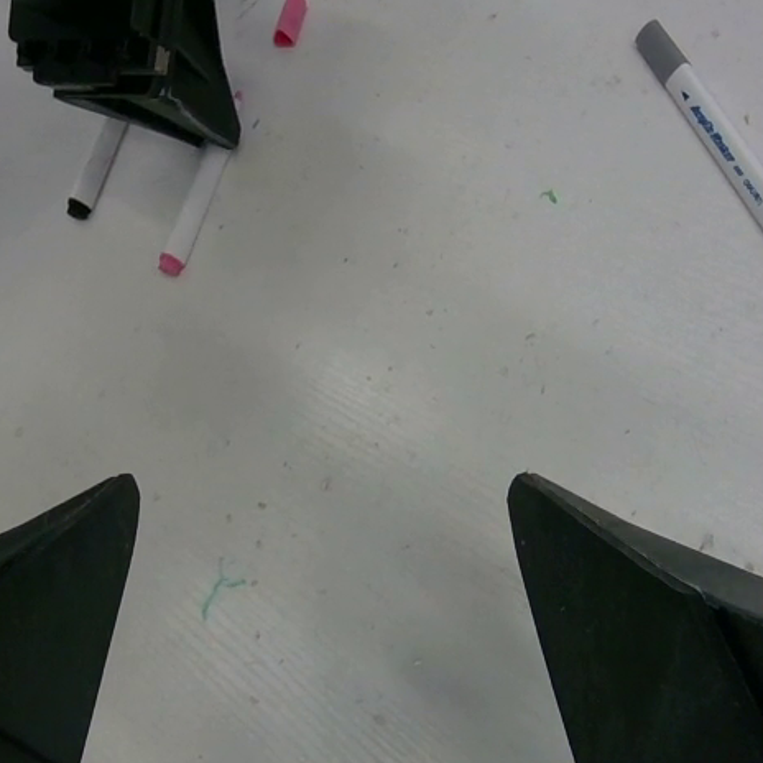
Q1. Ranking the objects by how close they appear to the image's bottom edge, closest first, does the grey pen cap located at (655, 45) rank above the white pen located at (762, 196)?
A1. no

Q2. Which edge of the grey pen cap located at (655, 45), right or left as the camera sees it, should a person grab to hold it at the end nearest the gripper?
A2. left

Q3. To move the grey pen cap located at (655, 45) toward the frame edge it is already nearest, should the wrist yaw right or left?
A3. left

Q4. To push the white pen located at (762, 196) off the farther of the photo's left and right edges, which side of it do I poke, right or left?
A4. right

